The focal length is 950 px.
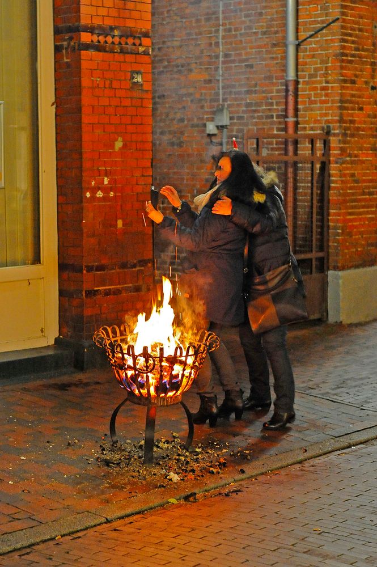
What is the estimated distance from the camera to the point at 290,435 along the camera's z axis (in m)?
7.18

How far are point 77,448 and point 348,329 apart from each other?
576 cm

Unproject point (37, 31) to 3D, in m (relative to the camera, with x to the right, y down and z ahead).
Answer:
(-1.47, -2.44, 9.17)

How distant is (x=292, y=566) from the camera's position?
476 centimetres

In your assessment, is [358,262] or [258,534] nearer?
[258,534]

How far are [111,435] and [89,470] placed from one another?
444 mm

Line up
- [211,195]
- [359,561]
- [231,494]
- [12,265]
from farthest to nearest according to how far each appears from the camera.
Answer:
1. [12,265]
2. [211,195]
3. [231,494]
4. [359,561]

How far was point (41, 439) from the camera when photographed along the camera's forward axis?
6930 mm

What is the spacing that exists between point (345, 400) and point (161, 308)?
239cm

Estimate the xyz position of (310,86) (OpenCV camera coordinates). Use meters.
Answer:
(1.55, -2.50, 12.02)

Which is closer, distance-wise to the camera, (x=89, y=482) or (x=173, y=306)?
(x=89, y=482)

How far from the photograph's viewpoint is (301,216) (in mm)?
11984

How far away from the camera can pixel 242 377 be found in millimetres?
9133

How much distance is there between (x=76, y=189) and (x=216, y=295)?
2580mm

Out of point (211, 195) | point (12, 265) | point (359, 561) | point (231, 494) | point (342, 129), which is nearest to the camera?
point (359, 561)

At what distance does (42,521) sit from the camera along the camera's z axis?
5348mm

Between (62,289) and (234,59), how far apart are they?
206 inches

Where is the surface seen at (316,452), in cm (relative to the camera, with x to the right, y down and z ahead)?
(92, 121, 679)

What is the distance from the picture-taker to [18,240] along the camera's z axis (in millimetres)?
9227

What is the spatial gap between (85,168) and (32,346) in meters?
1.82

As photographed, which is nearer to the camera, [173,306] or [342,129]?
[173,306]

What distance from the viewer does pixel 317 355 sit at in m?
10.2

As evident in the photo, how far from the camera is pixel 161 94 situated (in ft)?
46.2
